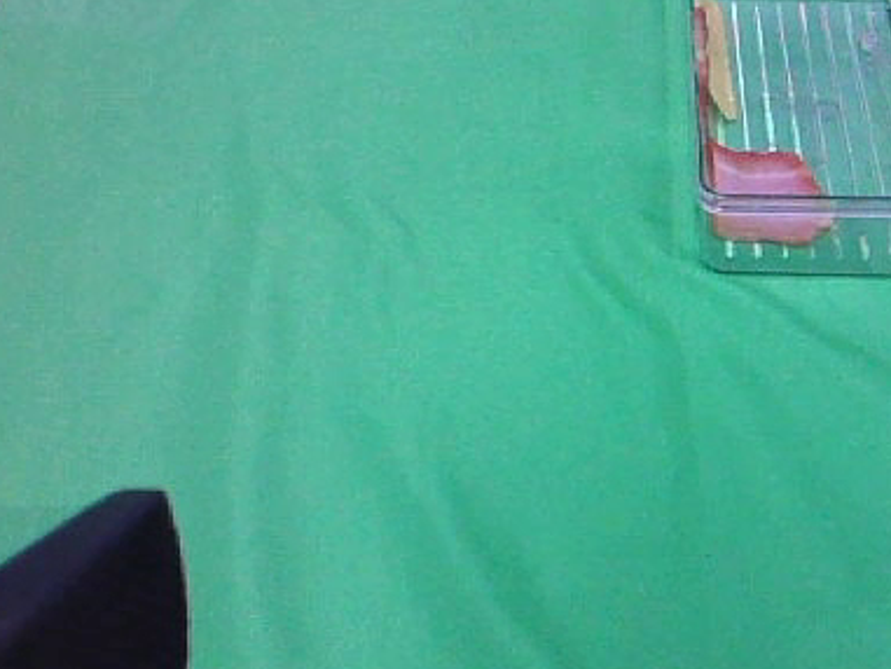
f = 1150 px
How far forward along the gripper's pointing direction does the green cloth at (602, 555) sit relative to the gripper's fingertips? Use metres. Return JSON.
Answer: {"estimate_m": 0.222}
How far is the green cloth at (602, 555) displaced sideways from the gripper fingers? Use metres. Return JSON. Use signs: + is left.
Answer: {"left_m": -0.004}
